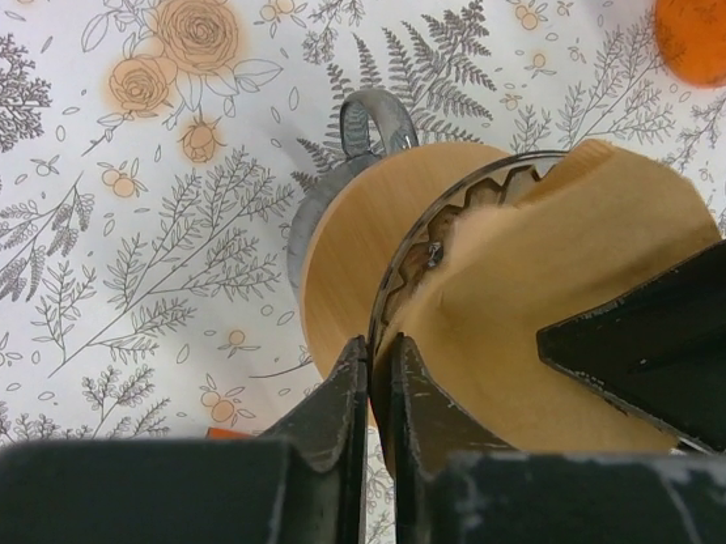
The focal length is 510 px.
Depth of the brown paper filter at 577,283 from the viewer?
16.5 centimeters
How far is the brown paper filter at 577,283 located from the dripper at 348,250?
7.8 centimeters
distance camera the dripper at 348,250
18.1 centimeters
Tell me which of pixel 605,29 and pixel 395,228 is more distant from the lens.
pixel 605,29
At what distance from the camera does pixel 563,127 appear?
32.6 centimeters
Can you estimate how far pixel 196,77 is from pixel 97,168?
6.9 centimeters
Looking at this photo, what's the depth of pixel 639,196?
13.7 centimeters
